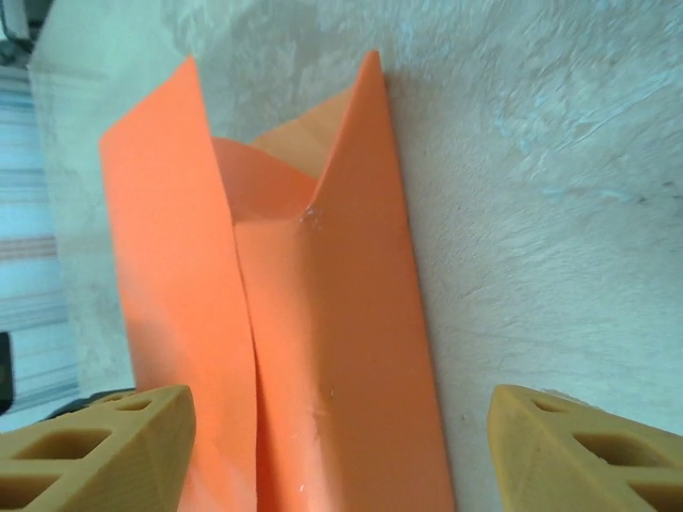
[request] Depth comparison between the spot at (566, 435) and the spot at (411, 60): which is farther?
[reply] The spot at (411, 60).
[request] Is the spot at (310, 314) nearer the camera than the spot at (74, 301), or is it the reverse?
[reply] The spot at (310, 314) is closer.
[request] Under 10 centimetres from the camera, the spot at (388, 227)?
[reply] nope
